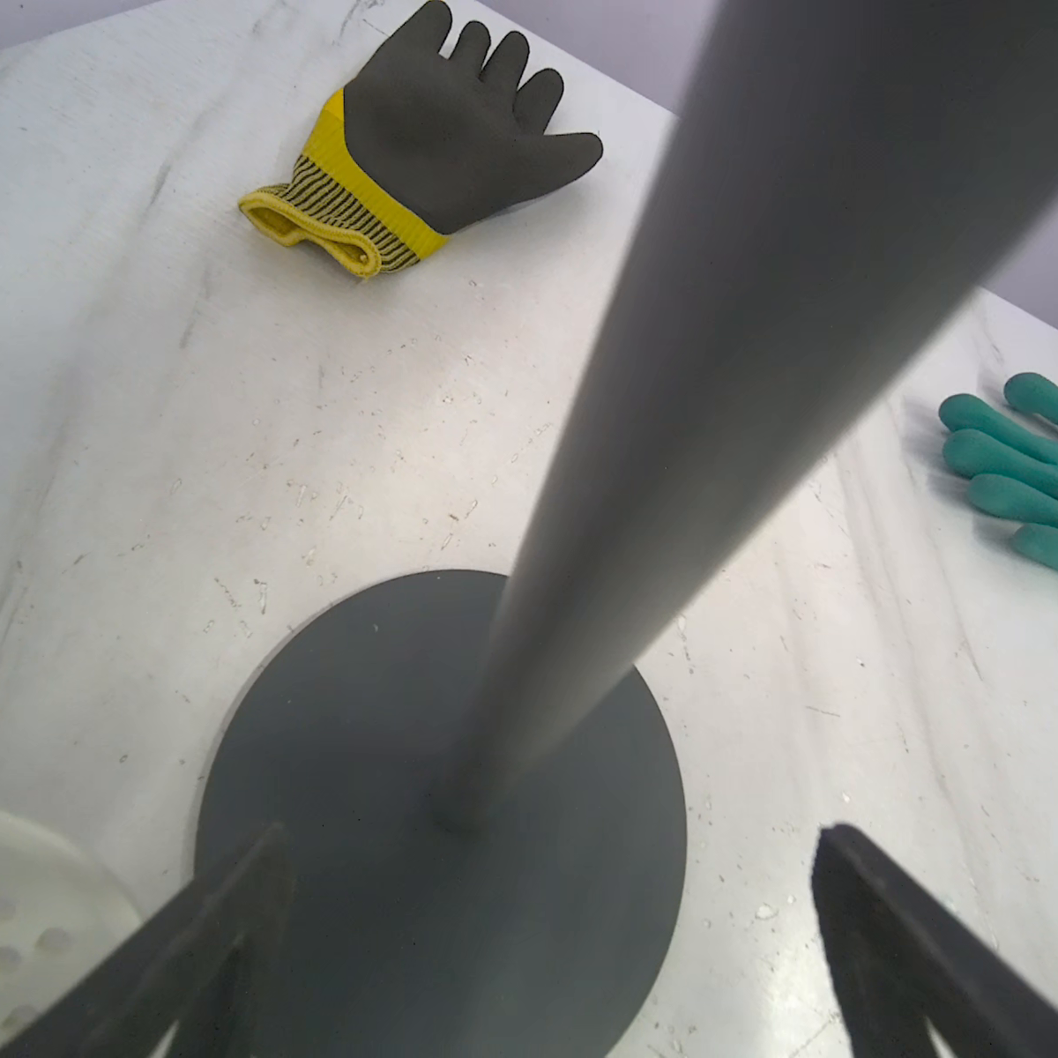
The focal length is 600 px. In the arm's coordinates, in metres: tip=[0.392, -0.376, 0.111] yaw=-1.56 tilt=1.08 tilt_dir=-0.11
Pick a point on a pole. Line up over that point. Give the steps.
Pole: at (888, 130)
Going straight down, the gripper lands at: (493, 900)
Offset right in the picture: about 0.000 m
Offset up in the picture: about 0.027 m
Picture right, in the arm's axes = (cos(yaw), sin(yaw)) = (cos(-1.56), sin(-1.56)) = (0.011, -1.000)
Picture up, in the arm's axes = (-sin(yaw), cos(yaw)) = (1.000, 0.011)
Move = offset right * picture right + offset up * picture up = 0.000 * (0.011, -1.000) + 0.027 * (1.000, 0.011) = (0.027, 0.000) m
Target = tip + move = (0.392, -0.376) + (0.027, 0.000) = (0.419, -0.376) m
Distance to move = sqrt(0.027^2 + 0.000^2) = 0.027 m
Lined up before the move (within 0.02 m)? 0.027 >= 0.02, so no
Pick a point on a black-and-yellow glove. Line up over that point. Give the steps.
Black-and-yellow glove: at (429, 148)
Going straight down, the gripper lands at: (493, 900)
Offset right in the picture: about -0.055 m
Offset up in the picture: about 0.300 m
Picture right, in the arm's axes = (cos(yaw), sin(yaw)) = (cos(-1.56), sin(-1.56)) = (0.011, -1.000)
Picture up, in the arm's axes = (-sin(yaw), cos(yaw)) = (1.000, 0.011)
Move = offset right * picture right + offset up * picture up = -0.055 * (0.011, -1.000) + 0.300 * (1.000, 0.011) = (0.299, 0.058) m
Target = tip + move = (0.392, -0.376) + (0.299, 0.058) = (0.691, -0.318) m
Distance to move = sqrt(0.299^2 + 0.058^2) = 0.305 m
Lined up before the move (within 0.02 m)? 0.305 >= 0.02, so no
